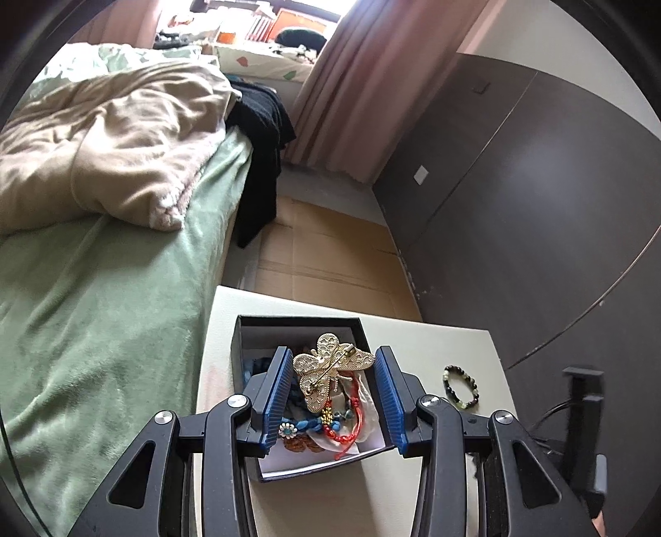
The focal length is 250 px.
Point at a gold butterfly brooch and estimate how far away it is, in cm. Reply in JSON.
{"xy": [317, 368], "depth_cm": 12.5}
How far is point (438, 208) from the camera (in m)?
1.048
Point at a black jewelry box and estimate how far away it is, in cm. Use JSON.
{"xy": [258, 336], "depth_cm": 18.9}
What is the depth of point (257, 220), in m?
0.916
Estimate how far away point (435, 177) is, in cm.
108.5
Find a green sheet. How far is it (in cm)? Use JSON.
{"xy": [124, 362], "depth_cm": 15.3}
